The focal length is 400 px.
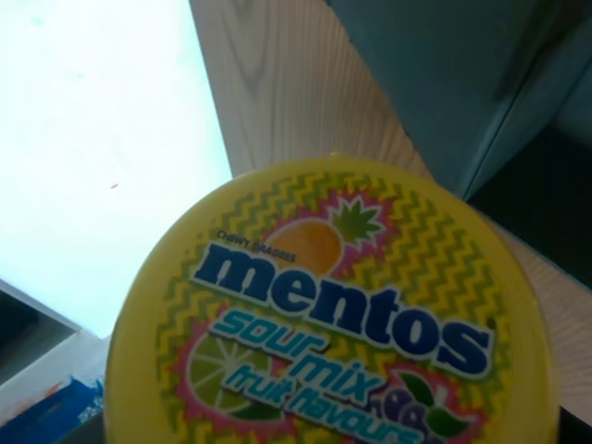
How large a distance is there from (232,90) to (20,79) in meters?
0.213

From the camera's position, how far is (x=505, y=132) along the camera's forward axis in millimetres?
145

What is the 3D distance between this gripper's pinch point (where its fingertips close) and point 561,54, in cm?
12.9

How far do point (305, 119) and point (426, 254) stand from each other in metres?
0.342

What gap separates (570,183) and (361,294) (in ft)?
0.519

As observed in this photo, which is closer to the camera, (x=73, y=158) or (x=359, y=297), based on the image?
(x=359, y=297)

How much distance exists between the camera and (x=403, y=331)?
0.066 metres

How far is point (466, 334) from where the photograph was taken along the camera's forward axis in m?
0.064

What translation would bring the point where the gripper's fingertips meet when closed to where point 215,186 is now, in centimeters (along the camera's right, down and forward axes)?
(-14.9, -9.6, 62.7)

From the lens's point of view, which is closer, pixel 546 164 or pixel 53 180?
pixel 546 164

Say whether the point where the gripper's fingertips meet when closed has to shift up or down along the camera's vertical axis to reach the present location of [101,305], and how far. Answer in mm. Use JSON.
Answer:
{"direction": "down", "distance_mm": 121}

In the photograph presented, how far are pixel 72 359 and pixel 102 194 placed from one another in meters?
0.393

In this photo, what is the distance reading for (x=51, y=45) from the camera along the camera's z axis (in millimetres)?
419

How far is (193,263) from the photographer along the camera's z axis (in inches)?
2.98

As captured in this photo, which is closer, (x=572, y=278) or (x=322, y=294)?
(x=322, y=294)

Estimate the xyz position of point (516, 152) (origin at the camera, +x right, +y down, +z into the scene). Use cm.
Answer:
(10.4, -3.3, 18.0)

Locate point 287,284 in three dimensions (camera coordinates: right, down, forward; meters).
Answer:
(-0.001, 0.011, 0.072)

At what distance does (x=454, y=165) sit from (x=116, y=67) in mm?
436

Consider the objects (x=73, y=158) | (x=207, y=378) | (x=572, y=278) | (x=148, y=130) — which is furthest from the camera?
(x=148, y=130)

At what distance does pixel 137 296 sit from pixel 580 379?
363 millimetres

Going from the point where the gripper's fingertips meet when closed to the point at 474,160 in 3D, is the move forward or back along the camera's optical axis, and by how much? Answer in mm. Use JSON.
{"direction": "forward", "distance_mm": 60}

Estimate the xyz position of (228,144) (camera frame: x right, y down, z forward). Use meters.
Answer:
(-0.102, -0.119, 0.626)

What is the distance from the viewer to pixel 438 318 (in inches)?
2.60

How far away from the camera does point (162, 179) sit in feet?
2.094

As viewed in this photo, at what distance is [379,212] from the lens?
7.8 cm

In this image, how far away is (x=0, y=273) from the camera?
0.588 metres

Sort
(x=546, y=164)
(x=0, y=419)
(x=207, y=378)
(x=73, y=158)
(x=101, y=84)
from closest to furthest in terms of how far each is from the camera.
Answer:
(x=207, y=378) → (x=546, y=164) → (x=101, y=84) → (x=73, y=158) → (x=0, y=419)
